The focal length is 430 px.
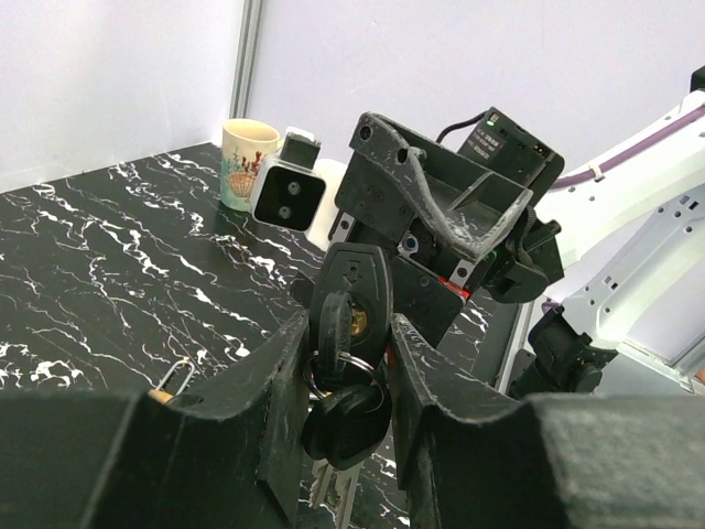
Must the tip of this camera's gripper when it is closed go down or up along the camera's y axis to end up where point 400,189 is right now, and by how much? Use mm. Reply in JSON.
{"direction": "up", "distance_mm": 59}

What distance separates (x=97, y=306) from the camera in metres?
0.51

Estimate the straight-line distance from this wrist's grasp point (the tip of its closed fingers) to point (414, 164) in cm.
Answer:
9.5

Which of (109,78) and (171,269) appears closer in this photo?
(171,269)

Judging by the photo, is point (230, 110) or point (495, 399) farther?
point (230, 110)

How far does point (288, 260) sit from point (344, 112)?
0.35 metres

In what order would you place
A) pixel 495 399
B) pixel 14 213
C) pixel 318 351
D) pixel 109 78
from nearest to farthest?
pixel 495 399 → pixel 318 351 → pixel 14 213 → pixel 109 78

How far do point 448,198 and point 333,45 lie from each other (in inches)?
28.83

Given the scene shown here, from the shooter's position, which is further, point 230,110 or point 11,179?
point 230,110

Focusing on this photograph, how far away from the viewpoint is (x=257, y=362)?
96mm

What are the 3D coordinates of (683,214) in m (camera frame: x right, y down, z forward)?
(0.320, -0.053, 0.412)

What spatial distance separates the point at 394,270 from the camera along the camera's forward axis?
25.9 centimetres

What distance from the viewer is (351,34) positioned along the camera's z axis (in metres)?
0.79

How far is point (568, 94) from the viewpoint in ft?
2.23

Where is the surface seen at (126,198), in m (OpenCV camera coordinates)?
(-0.370, -0.113, 0.692)

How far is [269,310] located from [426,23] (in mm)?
552

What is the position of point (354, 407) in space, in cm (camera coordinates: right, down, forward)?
(0.0, 3.7, 11.5)

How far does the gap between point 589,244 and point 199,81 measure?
784 millimetres

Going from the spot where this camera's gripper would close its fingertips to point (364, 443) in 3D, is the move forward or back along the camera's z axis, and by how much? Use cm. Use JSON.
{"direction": "back", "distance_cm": 2.9}

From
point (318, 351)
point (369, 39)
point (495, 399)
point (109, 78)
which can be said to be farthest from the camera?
point (369, 39)

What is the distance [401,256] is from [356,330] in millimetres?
135

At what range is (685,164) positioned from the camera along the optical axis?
1.119 ft

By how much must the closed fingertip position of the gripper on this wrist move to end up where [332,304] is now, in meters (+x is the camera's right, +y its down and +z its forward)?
(-0.004, -0.009, -0.027)

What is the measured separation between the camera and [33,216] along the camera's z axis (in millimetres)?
597

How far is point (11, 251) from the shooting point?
0.53 meters

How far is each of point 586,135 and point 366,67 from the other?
40.6 cm

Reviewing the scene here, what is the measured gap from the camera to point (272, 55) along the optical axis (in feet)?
2.90
